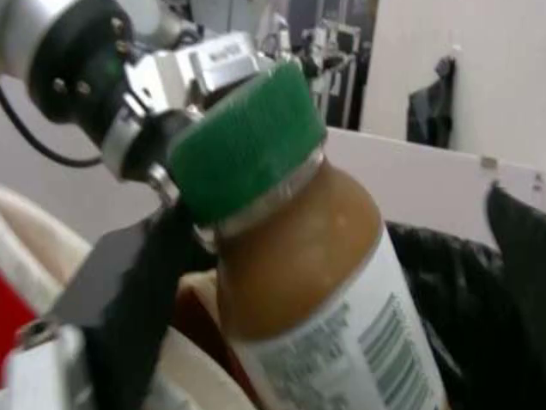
At what distance from the camera does the point at (147, 200) appear (millimetres)? Just the number.
861
The point at (514, 36) is how far from the camera (millimetres)? Just the number.
1182
What's the camera depth reading for the point at (36, 191) (millimetres)? Just the number.
839
The point at (392, 65) is further than the point at (148, 141) by how much (millimetres)? Just the number.
1692
In this picture, how far from the camera is the point at (470, 88) (millimetres)? Just the number.
1373
